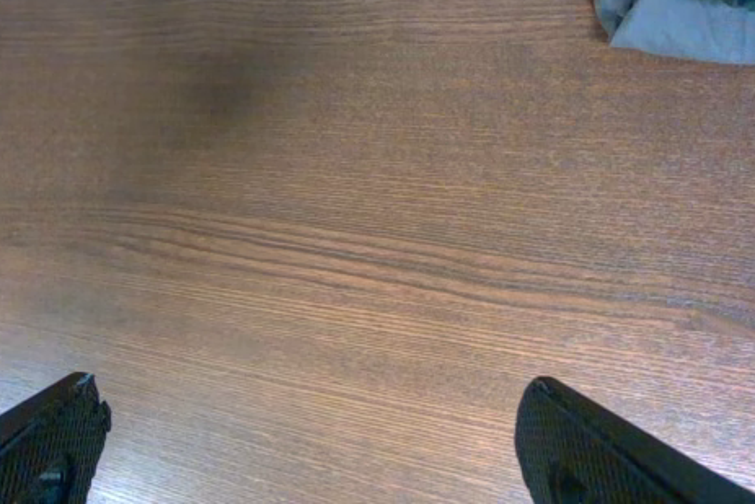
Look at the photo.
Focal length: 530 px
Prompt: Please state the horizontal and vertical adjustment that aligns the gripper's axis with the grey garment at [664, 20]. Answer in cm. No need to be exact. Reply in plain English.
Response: To center the grey garment at [664, 20] on the tool axis, the gripper moves 20 cm to the right and 5 cm up.

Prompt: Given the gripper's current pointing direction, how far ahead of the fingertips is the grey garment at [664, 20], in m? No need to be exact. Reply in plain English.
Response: The grey garment at [664, 20] lies ahead of the gripper tips, along the gripper axis, by 0.24 m.

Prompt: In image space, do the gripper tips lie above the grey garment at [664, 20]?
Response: No.

